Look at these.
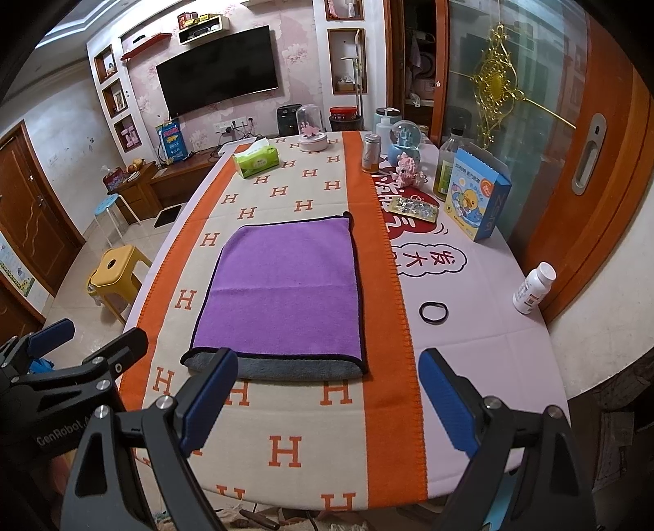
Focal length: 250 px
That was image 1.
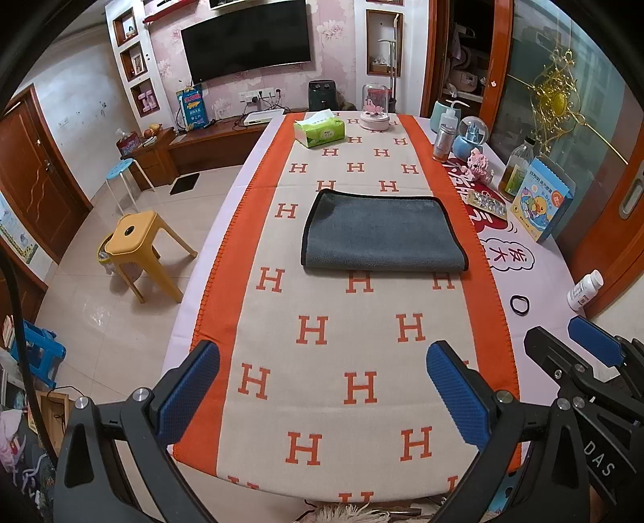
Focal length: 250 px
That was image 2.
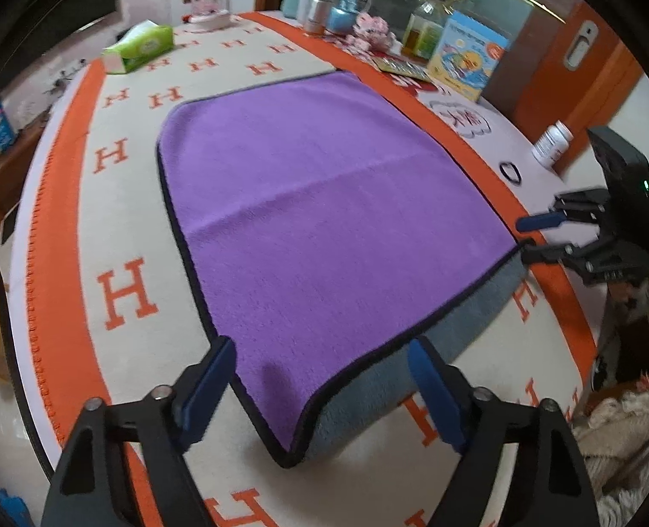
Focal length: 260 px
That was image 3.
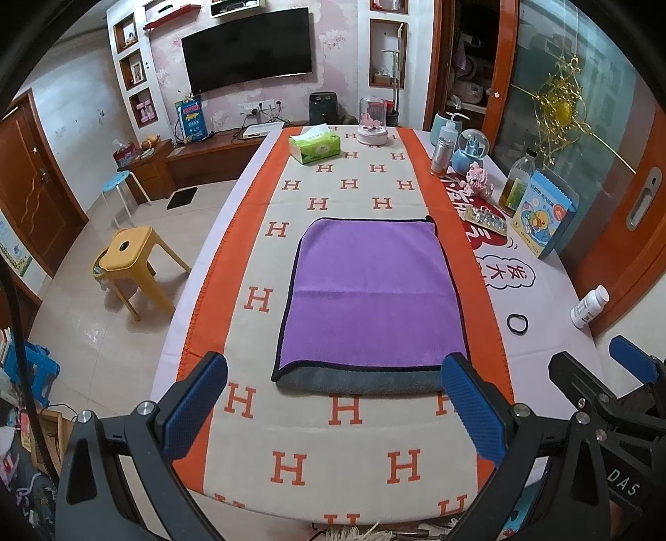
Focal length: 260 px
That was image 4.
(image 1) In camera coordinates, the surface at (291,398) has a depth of 0.33 m.
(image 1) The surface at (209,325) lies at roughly 0.40 m from the camera.
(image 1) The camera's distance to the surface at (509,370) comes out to 0.31 m.
